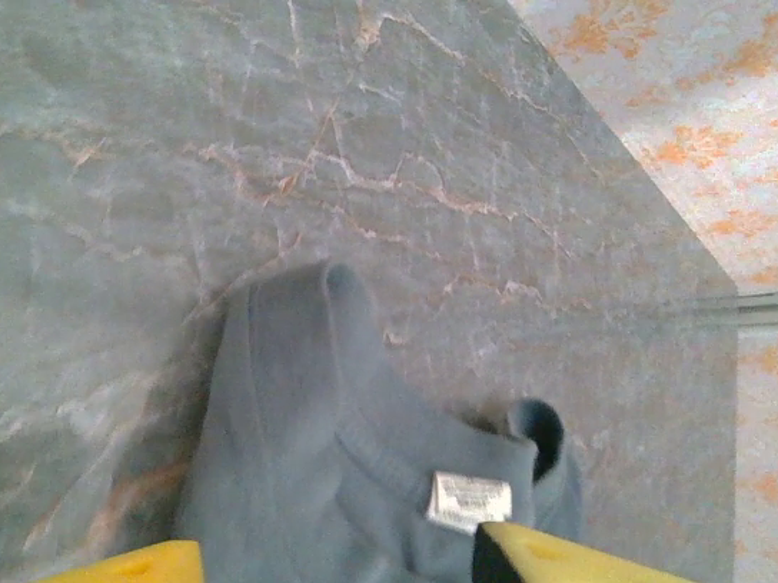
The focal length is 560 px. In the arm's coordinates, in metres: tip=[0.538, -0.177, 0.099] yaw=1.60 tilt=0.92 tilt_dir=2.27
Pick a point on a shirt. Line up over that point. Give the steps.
Shirt: at (308, 472)
Going straight down, the gripper lands at: (125, 489)
Gap right in the image ≈ 0.045 m
Gap up in the image ≈ 0.002 m
Image right, in the arm's axes = (cos(yaw), sin(yaw)) = (cos(1.60), sin(1.60)) = (-0.029, 1.000)
Image up, in the arm's axes = (-sin(yaw), cos(yaw)) = (-1.000, -0.029)
Move = gap right * image right + gap up * image up = 0.045 * (-0.029, 1.000) + 0.002 * (-1.000, -0.029) = (-0.003, 0.045) m
New position = tip + move = (0.538, -0.177) + (-0.003, 0.045) = (0.535, -0.132) m
Length of the move = sqrt((-0.003)^2 + 0.045^2) = 0.045 m
Lined up already (within 0.02 m)? 0.045 >= 0.02, so no
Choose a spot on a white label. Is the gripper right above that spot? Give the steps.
White label: at (469, 499)
Going straight down, the gripper lands at: (125, 489)
Gap right in the image ≈ 0.101 m
Gap up in the image ≈ -0.012 m
Image right, in the arm's axes = (cos(yaw), sin(yaw)) = (cos(1.60), sin(1.60)) = (-0.029, 1.000)
Image up, in the arm's axes = (-sin(yaw), cos(yaw)) = (-1.000, -0.029)
Move = gap right * image right + gap up * image up = 0.101 * (-0.029, 1.000) + (-0.012) * (-1.000, -0.029) = (0.009, 0.101) m
New position = tip + move = (0.538, -0.177) + (0.009, 0.101) = (0.547, -0.076) m
Length of the move = sqrt(0.009^2 + 0.101^2) = 0.101 m
Lined up (within 0.02 m)? 0.101 >= 0.02, so no
